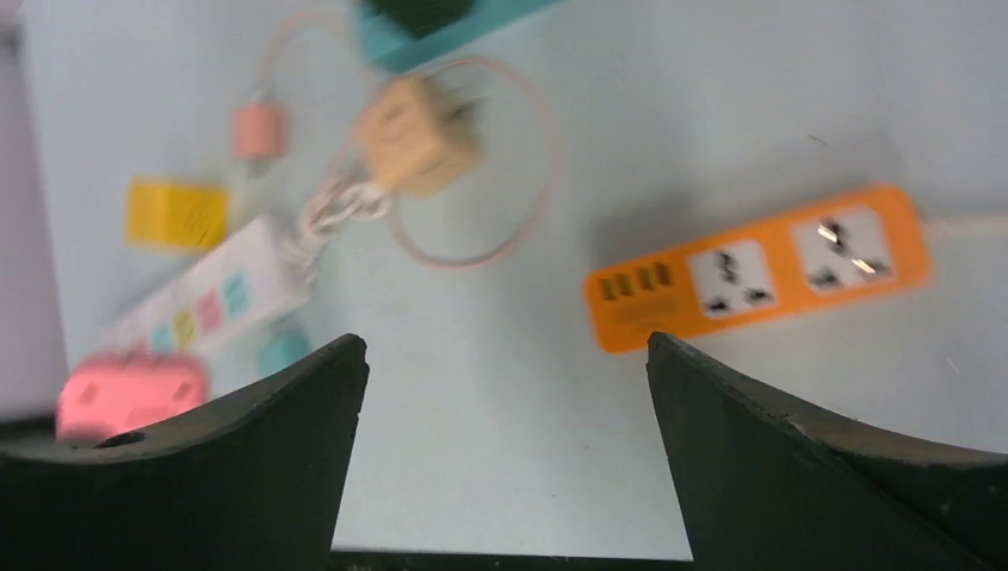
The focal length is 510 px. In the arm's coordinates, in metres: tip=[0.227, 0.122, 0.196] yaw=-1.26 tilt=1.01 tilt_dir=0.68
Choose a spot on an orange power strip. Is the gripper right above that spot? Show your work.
Orange power strip: at (838, 252)
Spot straight below the gripper: (642, 324)
Gap right in the picture ≈ 0.092 m
Gap up in the picture ≈ 0.035 m
Picture right, in the arm's axes = (cos(yaw), sin(yaw)) = (cos(-1.26), sin(-1.26)) = (0.306, -0.952)
Picture up, in the arm's axes = (-sin(yaw), cos(yaw)) = (0.952, 0.306)
Move = gap right × picture right + gap up × picture up = 0.092 × (0.306, -0.952) + 0.035 × (0.952, 0.306) = (0.061, -0.077) m
Goal = tip + move = (0.227, 0.122) + (0.061, -0.077) = (0.288, 0.045) m
Length of the move = √(0.061² + (-0.077)²) = 0.098 m
Lined up (within 0.02 m)? 0.098 ≥ 0.02, so no
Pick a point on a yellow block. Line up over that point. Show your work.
Yellow block: at (176, 208)
Spot straight below the gripper: (642, 324)
Gap right in the picture ≈ -0.398 m
Gap up in the picture ≈ 0.094 m
Picture right, in the arm's axes = (cos(yaw), sin(yaw)) = (cos(-1.26), sin(-1.26)) = (0.306, -0.952)
Picture up, in the arm's axes = (-sin(yaw), cos(yaw)) = (0.952, 0.306)
Move = gap right × picture right + gap up × picture up = -0.398 × (0.306, -0.952) + 0.094 × (0.952, 0.306) = (-0.032, 0.408) m
Goal = tip + move = (0.227, 0.122) + (-0.032, 0.408) = (0.195, 0.530) m
Length of the move = √((-0.032)² + 0.408²) = 0.409 m
Lined up before the move (within 0.02 m)? 0.409 ≥ 0.02, so no
